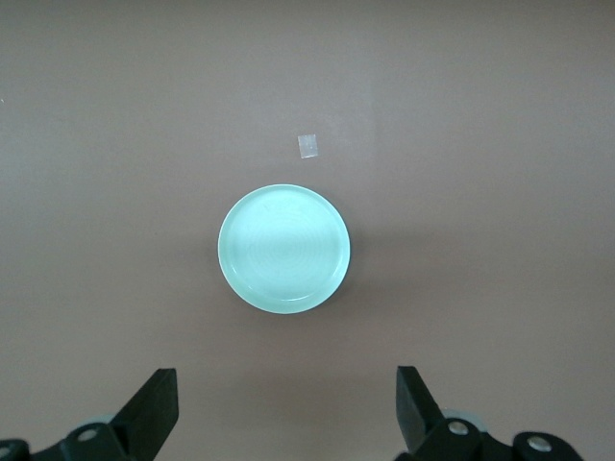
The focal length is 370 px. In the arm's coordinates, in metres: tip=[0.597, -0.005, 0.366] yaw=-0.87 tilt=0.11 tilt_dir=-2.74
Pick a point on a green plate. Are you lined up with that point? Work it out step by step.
Green plate: at (282, 242)
Where the gripper would land: (311, 229)
Offset right in the image ≈ -0.041 m
Offset up in the image ≈ -0.018 m
Image right, in the arm's axes = (cos(yaw), sin(yaw)) = (cos(-0.87), sin(-0.87)) = (0.645, -0.764)
Image up, in the arm's axes = (-sin(yaw), cos(yaw)) = (0.764, 0.645)
Move = offset right * image right + offset up * image up = -0.041 * (0.645, -0.764) + (-0.018) * (0.764, 0.645) = (-0.040, 0.020) m
Goal = tip + move = (0.597, -0.005) + (-0.040, 0.020) = (0.557, 0.015) m
Length of the move = sqrt((-0.040)^2 + 0.020^2) = 0.045 m
Lined up (within 0.02 m)? 0.045 >= 0.02, so no
